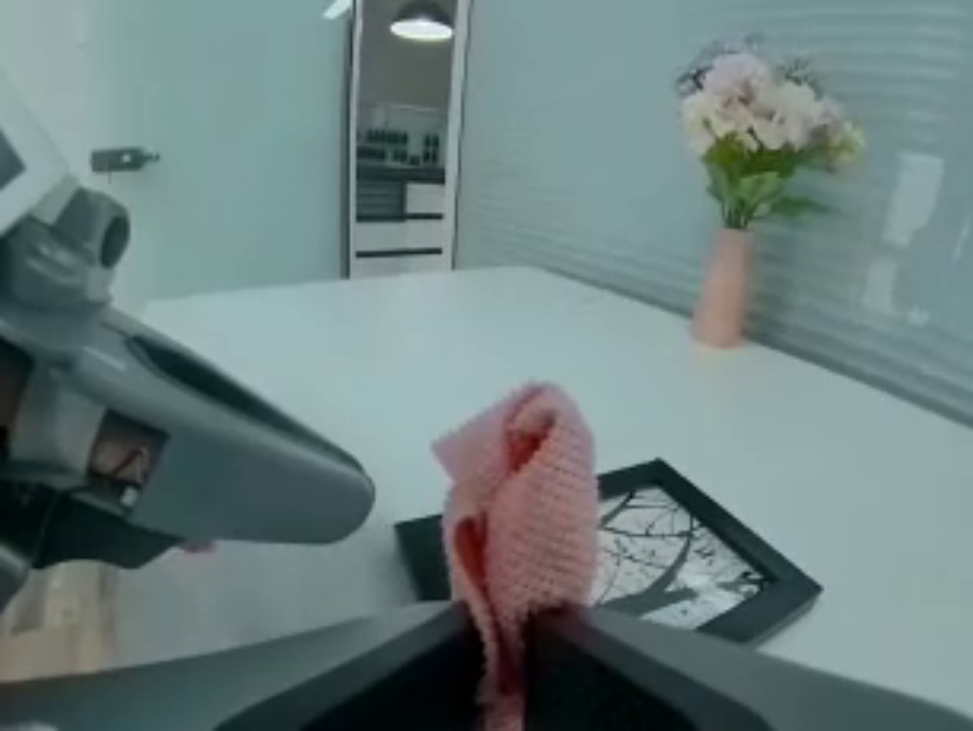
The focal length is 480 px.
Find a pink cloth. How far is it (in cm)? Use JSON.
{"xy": [529, 516], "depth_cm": 10.3}
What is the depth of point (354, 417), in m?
0.303
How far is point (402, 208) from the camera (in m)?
2.154
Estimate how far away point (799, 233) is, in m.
0.482
